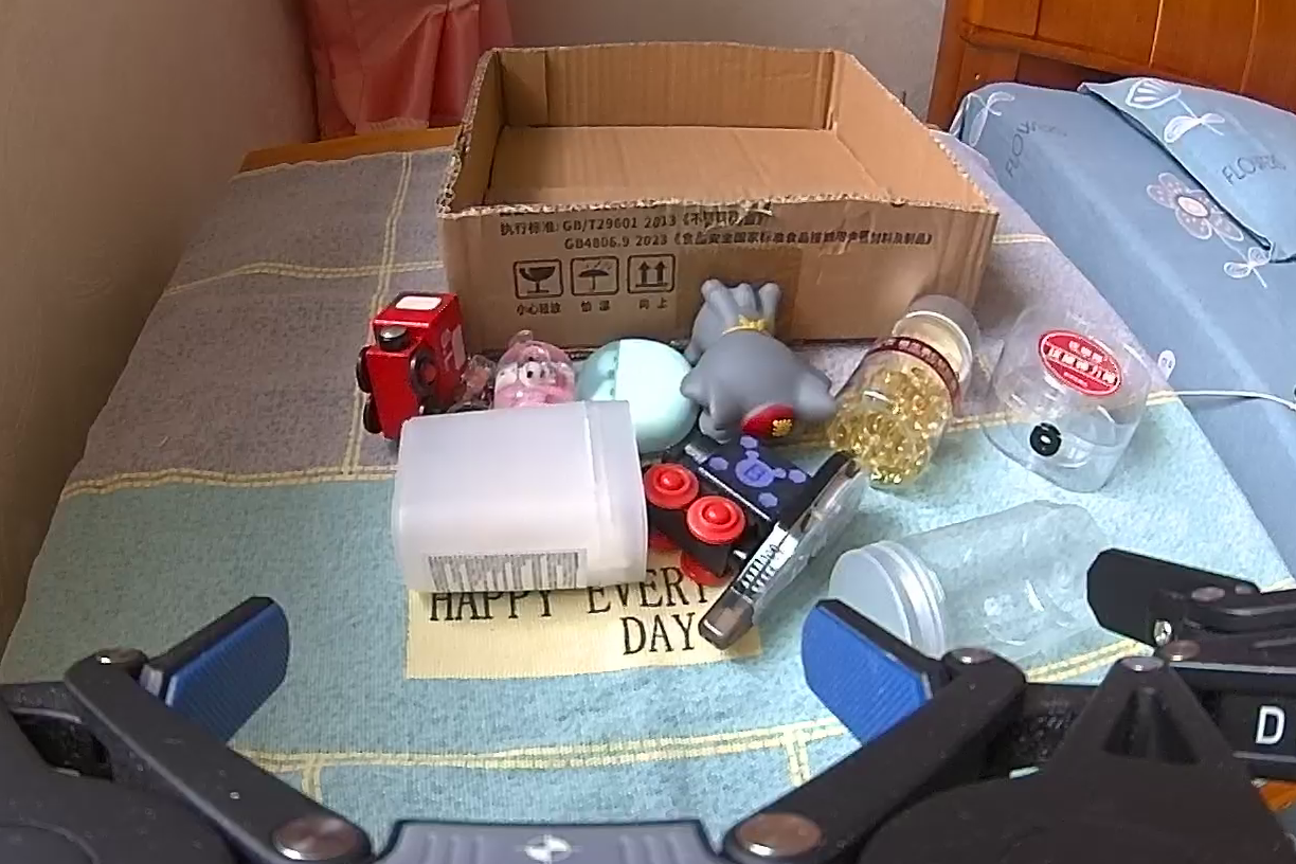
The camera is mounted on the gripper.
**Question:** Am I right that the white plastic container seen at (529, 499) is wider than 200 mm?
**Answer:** Nope.

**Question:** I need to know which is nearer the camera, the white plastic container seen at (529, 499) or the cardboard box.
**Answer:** The white plastic container.

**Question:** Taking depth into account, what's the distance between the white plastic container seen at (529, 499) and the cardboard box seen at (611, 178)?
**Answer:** 270 mm.

